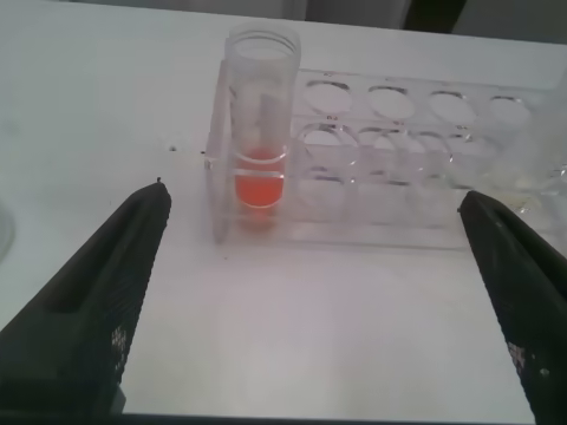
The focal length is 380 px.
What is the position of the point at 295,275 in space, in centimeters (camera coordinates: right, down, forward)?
(0.7, 3.7, 22.3)

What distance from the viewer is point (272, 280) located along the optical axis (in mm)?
220

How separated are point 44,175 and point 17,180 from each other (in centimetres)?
1.6

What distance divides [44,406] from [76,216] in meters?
0.190

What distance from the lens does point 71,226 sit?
0.227 metres

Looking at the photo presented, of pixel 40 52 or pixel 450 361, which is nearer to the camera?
pixel 450 361

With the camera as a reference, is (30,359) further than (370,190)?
No

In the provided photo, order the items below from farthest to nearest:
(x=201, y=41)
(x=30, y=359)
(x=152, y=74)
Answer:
(x=201, y=41) → (x=152, y=74) → (x=30, y=359)

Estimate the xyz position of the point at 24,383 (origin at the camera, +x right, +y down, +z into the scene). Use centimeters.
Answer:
(-4.3, 2.8, 6.2)

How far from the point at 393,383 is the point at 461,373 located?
3.8 cm

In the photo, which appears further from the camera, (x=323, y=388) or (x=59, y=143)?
(x=59, y=143)

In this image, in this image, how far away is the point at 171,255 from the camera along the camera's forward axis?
223 mm

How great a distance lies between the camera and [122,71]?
0.993 feet

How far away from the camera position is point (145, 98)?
289 mm

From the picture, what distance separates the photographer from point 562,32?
1.241m

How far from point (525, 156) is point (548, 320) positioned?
150 millimetres

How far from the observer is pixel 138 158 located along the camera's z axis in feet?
0.847

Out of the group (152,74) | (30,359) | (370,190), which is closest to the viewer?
(30,359)

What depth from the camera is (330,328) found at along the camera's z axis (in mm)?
209

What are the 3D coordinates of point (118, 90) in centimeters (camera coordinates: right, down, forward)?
(-12.5, -9.3, 29.1)

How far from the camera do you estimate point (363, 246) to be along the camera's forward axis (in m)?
0.237

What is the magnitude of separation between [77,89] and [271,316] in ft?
0.739

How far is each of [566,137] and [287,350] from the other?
174 mm
